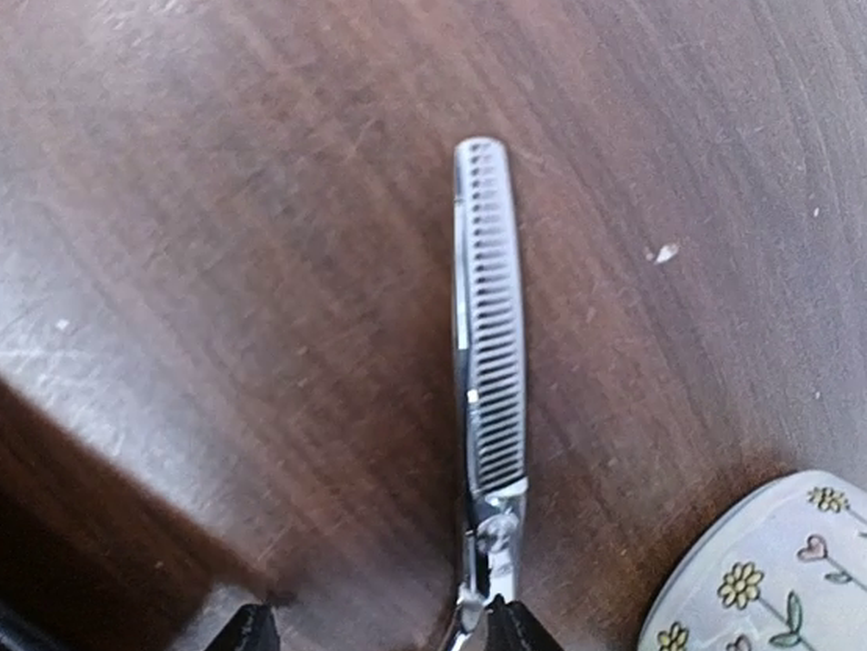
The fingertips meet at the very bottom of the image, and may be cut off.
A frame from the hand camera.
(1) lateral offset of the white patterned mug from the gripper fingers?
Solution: 9cm right
